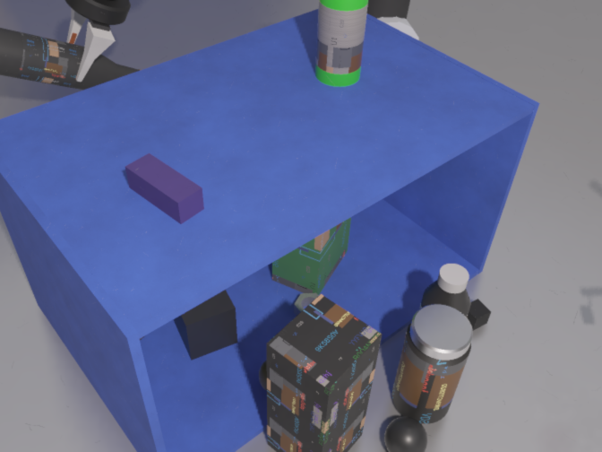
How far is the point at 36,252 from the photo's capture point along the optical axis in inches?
23.17

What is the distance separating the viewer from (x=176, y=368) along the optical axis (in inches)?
27.79

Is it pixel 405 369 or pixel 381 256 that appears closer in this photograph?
pixel 405 369

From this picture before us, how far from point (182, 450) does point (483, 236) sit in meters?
0.439

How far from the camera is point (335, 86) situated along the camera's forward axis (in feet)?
2.199

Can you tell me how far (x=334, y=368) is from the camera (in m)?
0.515

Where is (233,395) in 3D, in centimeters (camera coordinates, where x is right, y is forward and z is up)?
(-7.3, 68.3, -18.4)

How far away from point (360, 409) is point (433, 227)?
0.334 m

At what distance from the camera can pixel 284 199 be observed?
1.761ft

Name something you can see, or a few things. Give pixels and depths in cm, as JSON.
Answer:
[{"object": "jar", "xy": [432, 362], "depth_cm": 59.6}, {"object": "ball", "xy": [406, 436], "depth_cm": 62.0}, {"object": "cube", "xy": [477, 314], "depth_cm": 75.5}]

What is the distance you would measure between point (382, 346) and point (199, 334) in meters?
0.217

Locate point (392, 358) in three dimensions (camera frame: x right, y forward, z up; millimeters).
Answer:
(107, 734, -153)

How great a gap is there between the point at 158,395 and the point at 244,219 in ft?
0.889

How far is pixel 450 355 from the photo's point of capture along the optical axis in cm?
58.7

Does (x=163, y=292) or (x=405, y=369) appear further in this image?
(x=405, y=369)

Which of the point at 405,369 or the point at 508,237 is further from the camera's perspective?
the point at 508,237

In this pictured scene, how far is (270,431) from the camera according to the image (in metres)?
0.629

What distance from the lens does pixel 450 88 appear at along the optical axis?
67.5cm
